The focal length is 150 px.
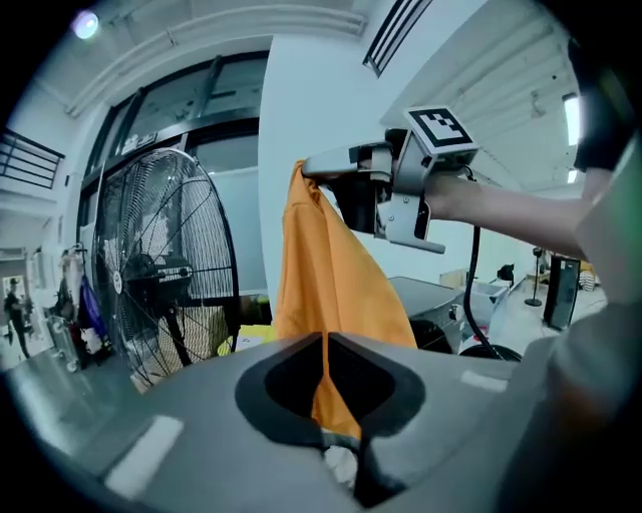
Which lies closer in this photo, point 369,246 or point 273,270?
point 273,270

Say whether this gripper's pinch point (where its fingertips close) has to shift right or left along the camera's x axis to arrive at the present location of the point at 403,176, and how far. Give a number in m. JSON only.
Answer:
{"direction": "right", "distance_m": 0.063}

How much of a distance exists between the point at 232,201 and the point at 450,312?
1.76 m

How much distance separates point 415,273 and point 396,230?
56.89 inches

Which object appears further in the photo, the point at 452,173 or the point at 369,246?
the point at 369,246

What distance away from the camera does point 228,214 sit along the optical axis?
1.27 metres

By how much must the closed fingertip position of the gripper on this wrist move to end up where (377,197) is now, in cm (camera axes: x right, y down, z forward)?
(5.4, -12.3, 5.1)

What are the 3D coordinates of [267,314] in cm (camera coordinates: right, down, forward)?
(-68.5, 68.4, 172.2)

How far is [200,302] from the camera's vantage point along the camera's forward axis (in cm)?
125.3

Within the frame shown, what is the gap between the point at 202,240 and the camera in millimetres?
1230

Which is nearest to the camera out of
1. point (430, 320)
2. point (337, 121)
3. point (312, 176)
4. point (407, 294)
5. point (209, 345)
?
point (312, 176)

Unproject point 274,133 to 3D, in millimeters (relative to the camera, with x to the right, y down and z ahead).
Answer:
(-402, -1022, 998)

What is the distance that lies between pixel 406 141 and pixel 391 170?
0.104 ft

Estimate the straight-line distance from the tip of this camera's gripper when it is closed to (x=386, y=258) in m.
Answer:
1.25

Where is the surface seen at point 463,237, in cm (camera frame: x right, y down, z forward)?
(178.0, -25.9, 150.3)

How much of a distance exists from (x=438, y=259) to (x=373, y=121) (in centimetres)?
158.5

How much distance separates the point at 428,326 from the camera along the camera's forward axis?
43.6cm

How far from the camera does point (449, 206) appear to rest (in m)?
0.12

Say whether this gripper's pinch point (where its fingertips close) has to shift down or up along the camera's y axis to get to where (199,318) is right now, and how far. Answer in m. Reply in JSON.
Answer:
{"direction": "down", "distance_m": 0.378}

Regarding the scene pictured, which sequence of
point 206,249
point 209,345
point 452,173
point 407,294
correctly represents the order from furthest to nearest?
point 206,249, point 209,345, point 407,294, point 452,173

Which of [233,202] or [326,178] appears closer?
[326,178]

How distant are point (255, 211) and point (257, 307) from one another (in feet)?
3.58

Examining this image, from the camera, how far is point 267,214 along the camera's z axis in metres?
1.02

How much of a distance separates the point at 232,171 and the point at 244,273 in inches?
40.50

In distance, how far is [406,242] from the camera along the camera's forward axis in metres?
0.13

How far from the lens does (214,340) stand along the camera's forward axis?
85.1 cm

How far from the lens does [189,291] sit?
1.21 metres
